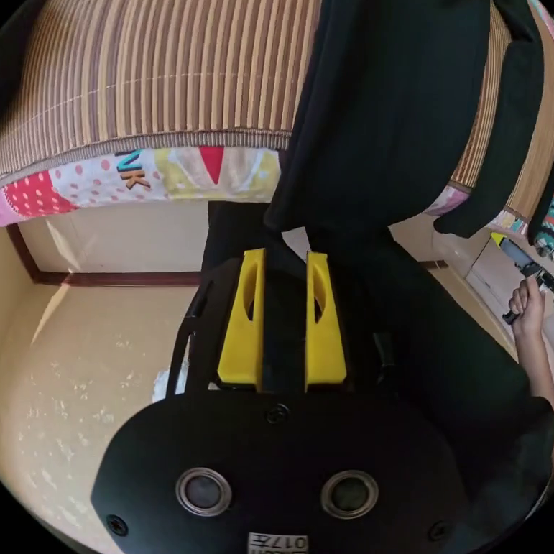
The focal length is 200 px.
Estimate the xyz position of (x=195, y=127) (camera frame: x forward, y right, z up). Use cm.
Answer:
(10.2, -5.5, 9.5)

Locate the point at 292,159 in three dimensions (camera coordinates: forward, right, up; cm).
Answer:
(12.3, 1.0, 8.0)

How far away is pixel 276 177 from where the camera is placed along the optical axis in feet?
0.464

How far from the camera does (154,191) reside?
138 mm

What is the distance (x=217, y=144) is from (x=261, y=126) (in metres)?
0.032

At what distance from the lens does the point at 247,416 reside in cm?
4.9

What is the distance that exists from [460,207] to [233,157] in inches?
10.60

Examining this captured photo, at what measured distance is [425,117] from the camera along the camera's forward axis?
0.326 ft

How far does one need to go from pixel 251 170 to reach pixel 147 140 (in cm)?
7.9

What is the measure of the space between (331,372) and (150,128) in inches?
6.60

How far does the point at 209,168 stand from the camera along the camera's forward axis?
0.127 metres

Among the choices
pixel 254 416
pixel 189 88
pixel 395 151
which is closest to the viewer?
pixel 254 416

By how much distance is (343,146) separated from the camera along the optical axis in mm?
119

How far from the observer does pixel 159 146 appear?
0.345 feet

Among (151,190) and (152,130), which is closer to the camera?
(152,130)

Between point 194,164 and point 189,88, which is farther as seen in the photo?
point 194,164

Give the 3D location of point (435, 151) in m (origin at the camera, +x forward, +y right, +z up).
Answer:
(0.119, 0.138, 0.106)

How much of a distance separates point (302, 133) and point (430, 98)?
114mm

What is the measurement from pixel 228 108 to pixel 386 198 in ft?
0.491

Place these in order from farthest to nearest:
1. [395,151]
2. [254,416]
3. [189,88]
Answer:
1. [395,151]
2. [189,88]
3. [254,416]

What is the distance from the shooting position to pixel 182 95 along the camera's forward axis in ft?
0.280

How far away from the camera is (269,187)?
0.150m

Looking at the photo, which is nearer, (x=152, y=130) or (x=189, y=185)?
(x=152, y=130)
